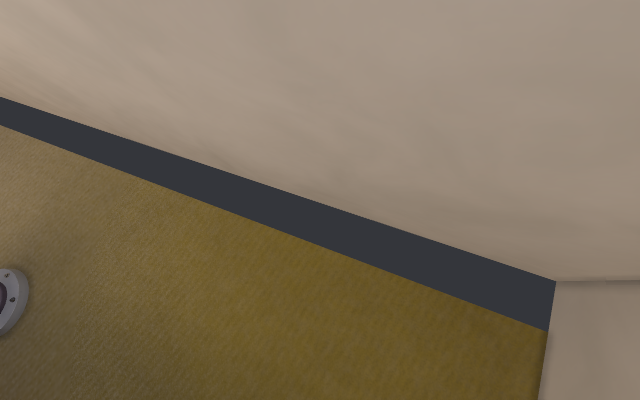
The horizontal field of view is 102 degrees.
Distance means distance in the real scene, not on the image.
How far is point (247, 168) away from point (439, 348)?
1.105m

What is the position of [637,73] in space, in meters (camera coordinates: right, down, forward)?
(0.314, -0.125, 0.259)

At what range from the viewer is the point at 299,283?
1202mm

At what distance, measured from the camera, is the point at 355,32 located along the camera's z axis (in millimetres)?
333

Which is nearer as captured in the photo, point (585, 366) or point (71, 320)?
point (585, 366)

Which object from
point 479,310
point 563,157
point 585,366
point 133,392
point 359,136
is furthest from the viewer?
point 133,392

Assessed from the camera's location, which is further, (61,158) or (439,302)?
(61,158)

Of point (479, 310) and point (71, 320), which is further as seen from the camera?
point (71, 320)

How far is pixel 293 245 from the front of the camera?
1.260m

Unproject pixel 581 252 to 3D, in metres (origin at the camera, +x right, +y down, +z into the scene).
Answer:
(0.700, 0.141, 0.700)

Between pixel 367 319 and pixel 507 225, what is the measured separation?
667 millimetres

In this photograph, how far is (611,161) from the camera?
374mm

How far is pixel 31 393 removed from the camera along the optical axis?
1249 mm

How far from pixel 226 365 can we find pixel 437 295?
961 millimetres

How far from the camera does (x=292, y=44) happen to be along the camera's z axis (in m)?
0.392

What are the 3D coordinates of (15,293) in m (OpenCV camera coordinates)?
(-1.606, 0.493, 1.378)

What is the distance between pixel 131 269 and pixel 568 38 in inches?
68.11

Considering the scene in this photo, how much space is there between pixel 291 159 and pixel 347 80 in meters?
0.472

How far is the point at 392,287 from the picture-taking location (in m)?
1.133

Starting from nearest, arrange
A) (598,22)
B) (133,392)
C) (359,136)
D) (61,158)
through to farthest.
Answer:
(598,22) → (359,136) → (133,392) → (61,158)

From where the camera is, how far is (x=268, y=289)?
3.990ft

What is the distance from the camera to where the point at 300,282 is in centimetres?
120.2

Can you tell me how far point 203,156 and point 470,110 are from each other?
1.231 meters
